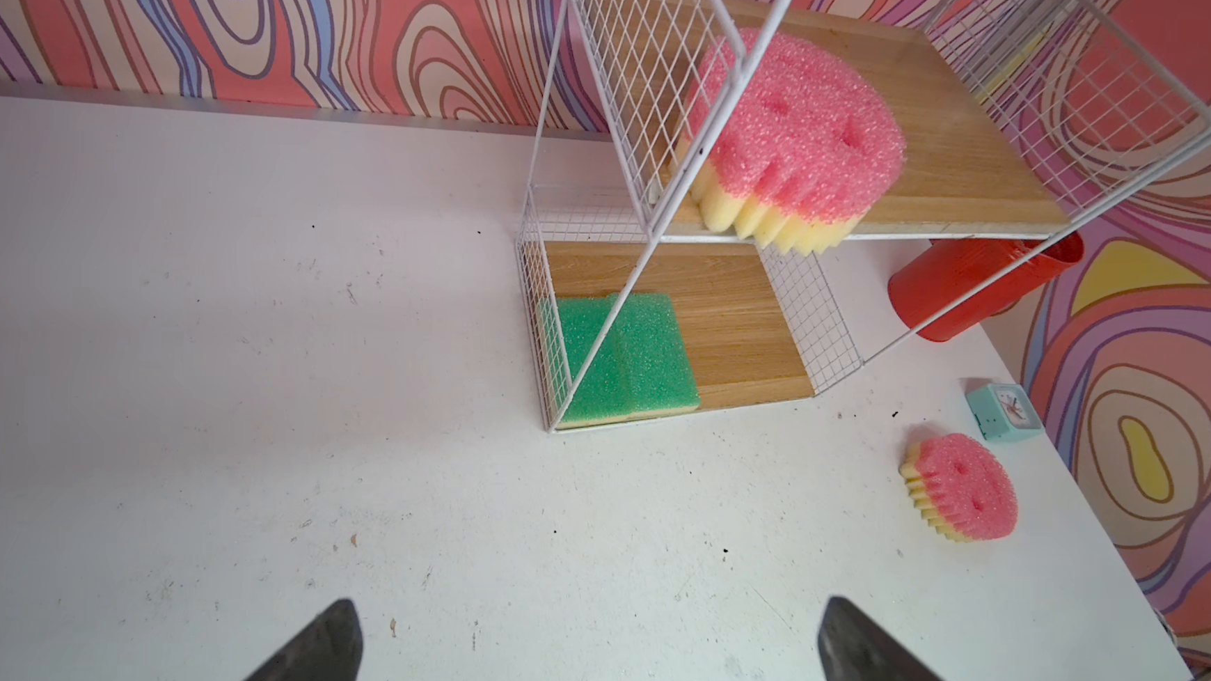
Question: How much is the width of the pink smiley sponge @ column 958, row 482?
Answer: 100 millimetres.

